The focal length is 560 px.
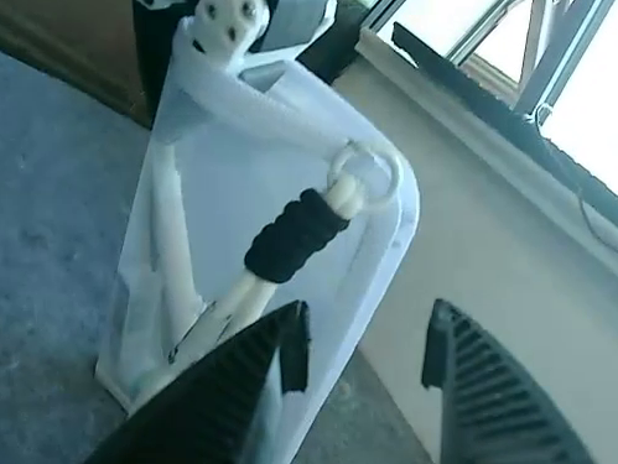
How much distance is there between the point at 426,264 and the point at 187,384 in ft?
1.710

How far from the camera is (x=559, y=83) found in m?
0.962

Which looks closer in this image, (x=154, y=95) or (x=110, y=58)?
(x=154, y=95)

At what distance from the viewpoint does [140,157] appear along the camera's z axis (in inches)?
23.66

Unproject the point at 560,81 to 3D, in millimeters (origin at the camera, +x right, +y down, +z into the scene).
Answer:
(448, -269, 961)

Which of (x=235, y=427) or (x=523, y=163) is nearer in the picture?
(x=235, y=427)

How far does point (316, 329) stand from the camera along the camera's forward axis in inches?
8.03

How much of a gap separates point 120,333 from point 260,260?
0.152 meters

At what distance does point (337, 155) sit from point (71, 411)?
0.681 feet

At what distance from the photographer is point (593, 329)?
1.552 feet

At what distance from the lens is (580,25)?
913mm

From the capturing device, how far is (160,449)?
0.279 feet

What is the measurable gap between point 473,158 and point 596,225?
163mm

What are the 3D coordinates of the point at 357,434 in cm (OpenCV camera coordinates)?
(4.0, 16.8, 46.9)

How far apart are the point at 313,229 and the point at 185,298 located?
0.090 metres

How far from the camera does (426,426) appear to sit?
54.5 centimetres

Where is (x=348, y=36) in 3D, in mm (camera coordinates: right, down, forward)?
(55, -270, 760)

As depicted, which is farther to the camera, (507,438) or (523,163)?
(523,163)

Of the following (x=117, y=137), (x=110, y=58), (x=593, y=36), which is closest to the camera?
(x=117, y=137)

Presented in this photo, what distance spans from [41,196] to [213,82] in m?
0.283

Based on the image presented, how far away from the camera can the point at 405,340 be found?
0.587 metres

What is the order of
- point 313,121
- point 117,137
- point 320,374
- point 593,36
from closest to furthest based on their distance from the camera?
point 313,121 < point 320,374 < point 117,137 < point 593,36

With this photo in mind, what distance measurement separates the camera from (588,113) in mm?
925
